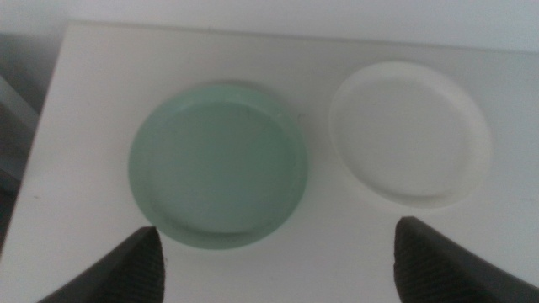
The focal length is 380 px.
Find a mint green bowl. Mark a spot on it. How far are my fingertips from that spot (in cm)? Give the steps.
Where the fingertips would meet: pixel (281, 251), depth ~ 11.9 cm
Mint green bowl: pixel (217, 164), depth ~ 42.4 cm
Ahead = object depth - fingertip depth = 42.4 - 11.9 = 30.5 cm
Right of the fingertips ~ -6.1 cm
Down from the fingertips ~ -1.7 cm
Straight-line distance = sqrt(ahead**2 + right**2 + down**2) = sqrt(30.5**2 + (-6.1)**2 + (-1.7)**2) = 31.2 cm
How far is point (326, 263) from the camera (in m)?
0.390
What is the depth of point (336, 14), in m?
0.468
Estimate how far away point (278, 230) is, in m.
0.400
